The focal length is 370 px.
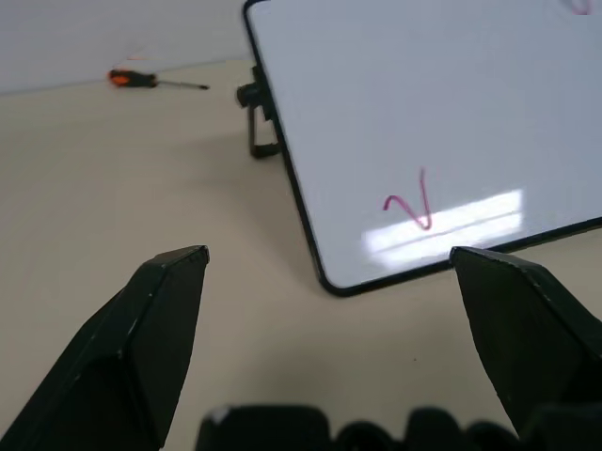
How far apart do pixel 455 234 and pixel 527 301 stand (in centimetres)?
14.6

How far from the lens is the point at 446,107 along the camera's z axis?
0.231 meters

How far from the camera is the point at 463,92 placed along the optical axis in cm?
23.5

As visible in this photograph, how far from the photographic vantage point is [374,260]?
20.2 cm

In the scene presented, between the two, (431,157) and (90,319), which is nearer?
(90,319)

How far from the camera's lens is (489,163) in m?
0.223

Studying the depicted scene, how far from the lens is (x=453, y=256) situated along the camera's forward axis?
0.105 metres

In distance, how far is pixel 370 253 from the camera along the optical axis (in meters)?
0.203

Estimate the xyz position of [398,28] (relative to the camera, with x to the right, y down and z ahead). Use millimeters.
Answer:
(66, -133, 245)

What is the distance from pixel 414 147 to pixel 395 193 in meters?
0.033

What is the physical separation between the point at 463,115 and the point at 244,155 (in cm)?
17.2

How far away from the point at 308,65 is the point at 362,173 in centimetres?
7.8

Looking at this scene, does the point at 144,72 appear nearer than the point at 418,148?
No

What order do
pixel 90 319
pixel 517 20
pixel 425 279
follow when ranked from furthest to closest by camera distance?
pixel 517 20
pixel 425 279
pixel 90 319

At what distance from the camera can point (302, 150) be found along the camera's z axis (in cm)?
21.6

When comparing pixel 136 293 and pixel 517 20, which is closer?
pixel 136 293

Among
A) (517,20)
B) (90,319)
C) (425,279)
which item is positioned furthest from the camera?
(517,20)

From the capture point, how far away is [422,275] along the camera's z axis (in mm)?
202

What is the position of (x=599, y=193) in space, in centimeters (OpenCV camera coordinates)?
(18.1, -2.2, 22.2)

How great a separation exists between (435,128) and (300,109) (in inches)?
3.29

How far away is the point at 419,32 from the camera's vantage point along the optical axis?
245 millimetres

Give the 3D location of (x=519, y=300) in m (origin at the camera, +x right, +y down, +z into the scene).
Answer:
(0.044, 0.014, 0.073)

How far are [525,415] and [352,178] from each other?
0.157 m
